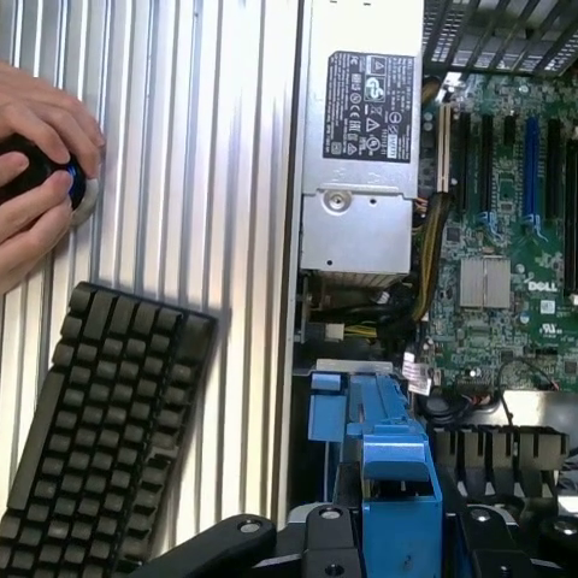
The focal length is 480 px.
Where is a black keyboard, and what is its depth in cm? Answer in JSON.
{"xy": [130, 360], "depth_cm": 39.0}
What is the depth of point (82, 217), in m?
0.42
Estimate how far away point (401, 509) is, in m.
0.11
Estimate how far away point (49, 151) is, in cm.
36.2
